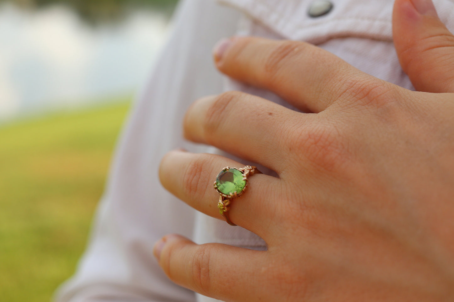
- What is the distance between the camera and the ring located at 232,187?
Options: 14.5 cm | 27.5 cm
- 14.5 cm
